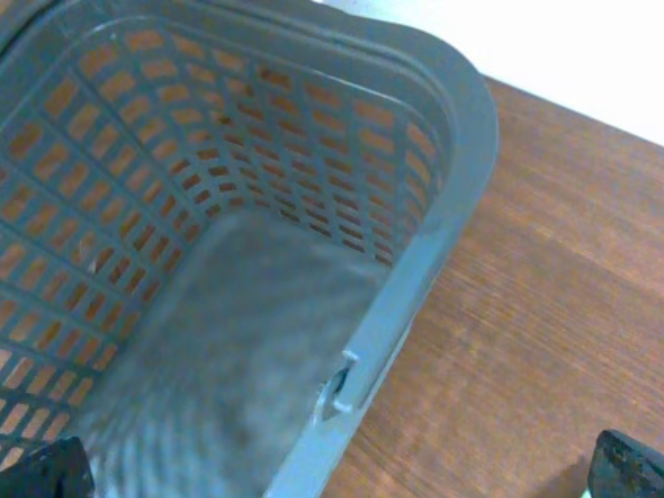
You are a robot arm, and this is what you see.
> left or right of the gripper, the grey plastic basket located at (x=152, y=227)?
Hmm, left.
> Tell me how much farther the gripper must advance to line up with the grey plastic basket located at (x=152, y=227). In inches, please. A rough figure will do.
The grey plastic basket located at (x=152, y=227) is 15 in ahead.
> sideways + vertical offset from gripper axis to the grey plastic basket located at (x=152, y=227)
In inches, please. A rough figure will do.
In the end effector's frame, pointing the fingers straight at the grey plastic basket located at (x=152, y=227) calls for a shift of 7 in left and 3 in down.
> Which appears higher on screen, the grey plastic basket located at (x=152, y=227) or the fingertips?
In the frame, the grey plastic basket located at (x=152, y=227) appears higher than the fingertips.
